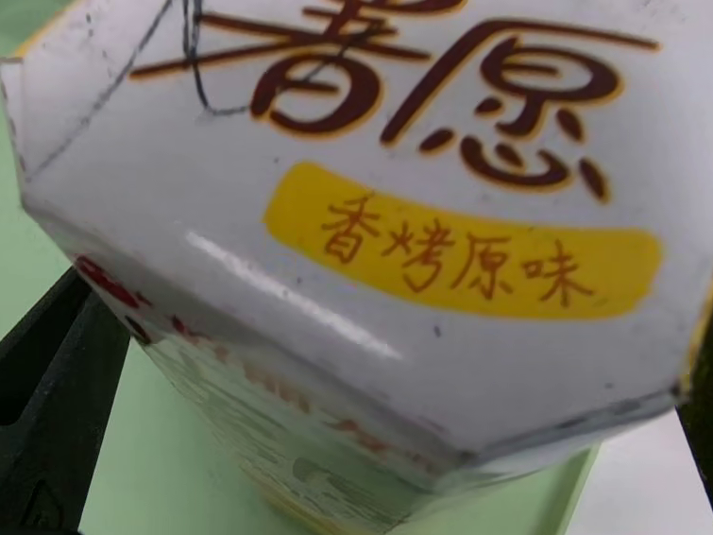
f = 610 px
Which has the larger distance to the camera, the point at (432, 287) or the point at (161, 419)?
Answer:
the point at (161, 419)
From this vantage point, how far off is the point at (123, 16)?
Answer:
approximately 6.9 cm
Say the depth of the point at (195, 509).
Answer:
approximately 23.3 cm
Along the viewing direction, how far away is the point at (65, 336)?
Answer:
approximately 8.5 cm
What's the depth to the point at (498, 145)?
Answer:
approximately 6.4 cm
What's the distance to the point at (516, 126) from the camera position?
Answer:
approximately 6.6 cm
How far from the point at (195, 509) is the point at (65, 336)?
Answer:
approximately 17.0 cm
